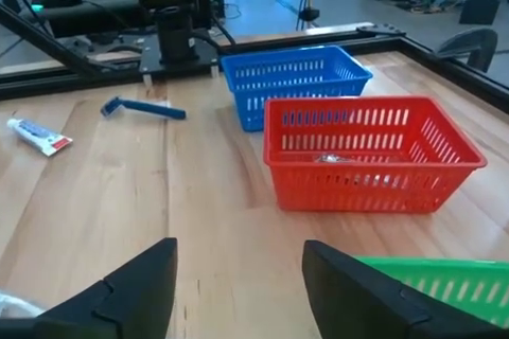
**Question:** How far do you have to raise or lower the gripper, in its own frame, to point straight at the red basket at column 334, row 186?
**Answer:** down 3.4 centimeters

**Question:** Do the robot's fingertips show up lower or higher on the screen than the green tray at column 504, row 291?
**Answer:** higher

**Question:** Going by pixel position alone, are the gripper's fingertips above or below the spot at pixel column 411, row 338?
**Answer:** above

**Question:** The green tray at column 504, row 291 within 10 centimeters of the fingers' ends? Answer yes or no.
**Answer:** no

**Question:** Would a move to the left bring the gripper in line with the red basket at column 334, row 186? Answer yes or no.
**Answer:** no

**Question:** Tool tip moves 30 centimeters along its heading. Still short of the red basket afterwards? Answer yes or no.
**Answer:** no

